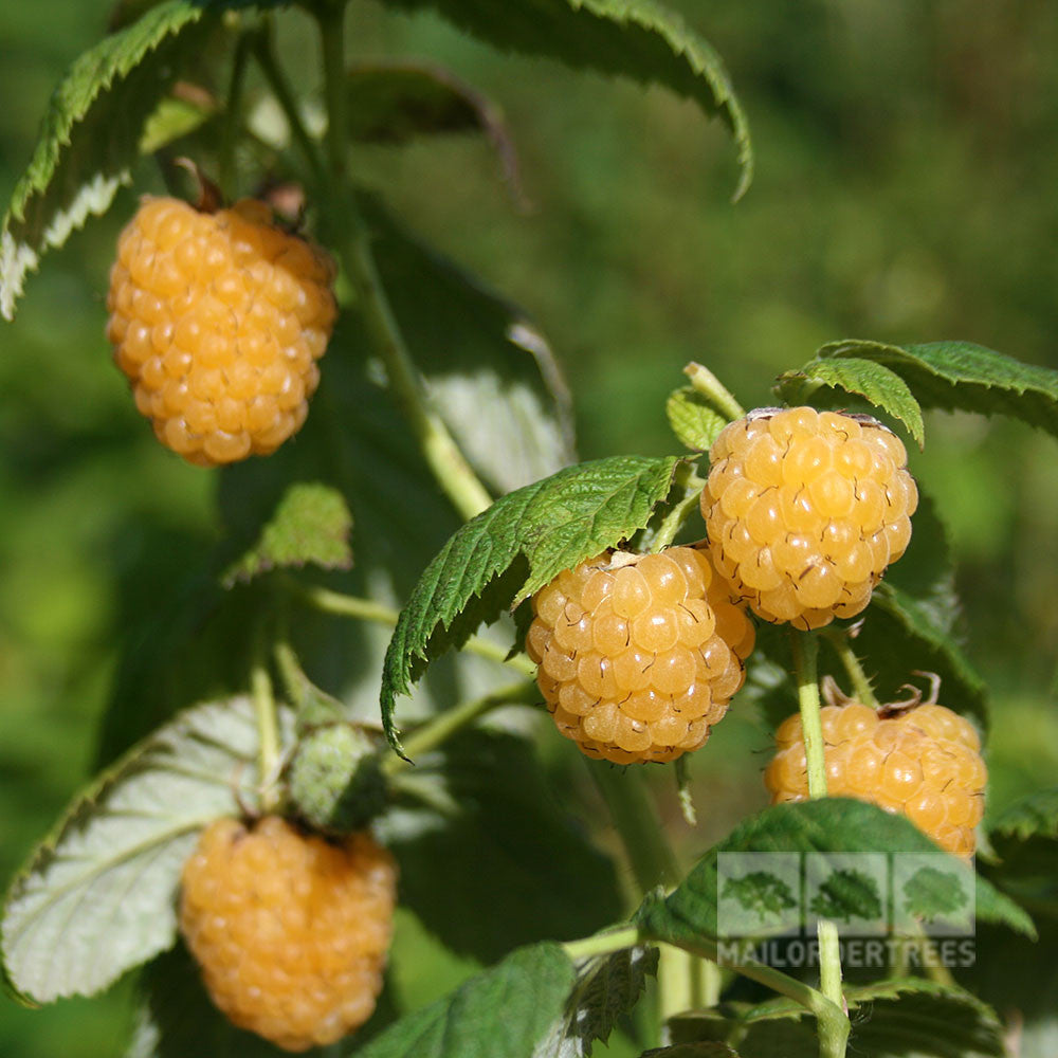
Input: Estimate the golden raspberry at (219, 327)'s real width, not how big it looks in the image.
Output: 0.9 inches
